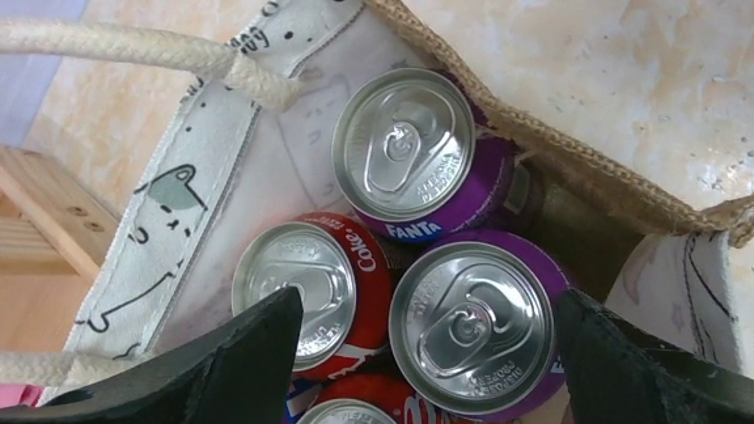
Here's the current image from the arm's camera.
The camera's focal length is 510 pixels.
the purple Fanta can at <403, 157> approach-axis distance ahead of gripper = 51 mm
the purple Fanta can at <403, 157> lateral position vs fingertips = left by 9 mm
